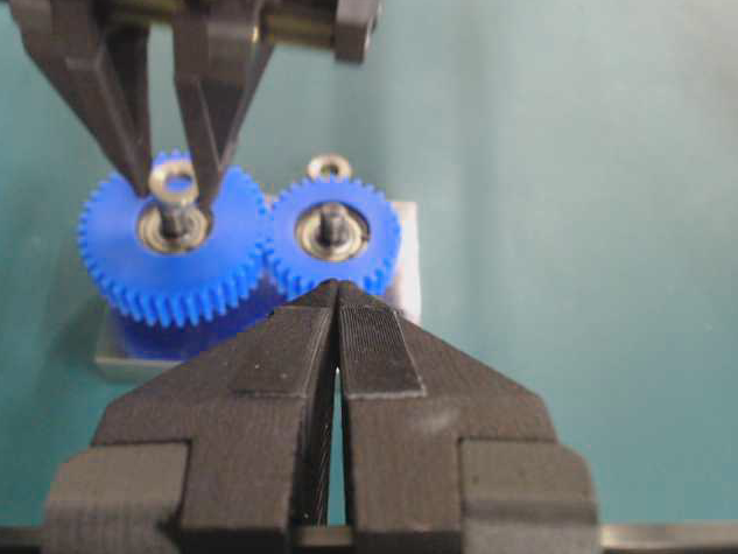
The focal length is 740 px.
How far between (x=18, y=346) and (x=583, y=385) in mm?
278

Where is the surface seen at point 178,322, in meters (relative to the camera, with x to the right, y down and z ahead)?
(-0.082, 0.020, 0.317)

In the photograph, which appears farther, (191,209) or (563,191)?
(563,191)

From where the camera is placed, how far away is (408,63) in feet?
1.568

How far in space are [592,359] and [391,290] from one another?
10.8 centimetres

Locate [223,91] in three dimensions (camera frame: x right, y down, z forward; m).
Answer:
(-0.045, -0.057, 0.226)

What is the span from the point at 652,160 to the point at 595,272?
9.5cm

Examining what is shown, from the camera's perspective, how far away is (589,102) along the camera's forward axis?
1.545 ft

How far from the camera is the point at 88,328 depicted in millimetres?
366

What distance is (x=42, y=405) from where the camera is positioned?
344 mm

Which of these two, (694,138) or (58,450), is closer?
(58,450)

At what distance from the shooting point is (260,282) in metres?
0.362

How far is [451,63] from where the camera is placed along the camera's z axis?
1.577 feet

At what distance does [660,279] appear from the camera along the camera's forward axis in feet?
1.327

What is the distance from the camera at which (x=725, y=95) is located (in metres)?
0.484

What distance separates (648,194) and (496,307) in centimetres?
12.6

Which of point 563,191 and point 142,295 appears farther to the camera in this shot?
point 563,191
